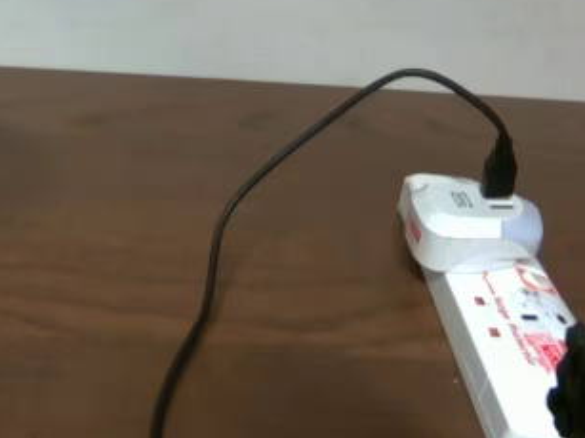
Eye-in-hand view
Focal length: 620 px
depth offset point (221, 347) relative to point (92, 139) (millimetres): -155
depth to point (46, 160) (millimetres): 441
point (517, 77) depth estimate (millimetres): 627
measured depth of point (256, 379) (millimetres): 302
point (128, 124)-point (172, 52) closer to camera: point (128, 124)
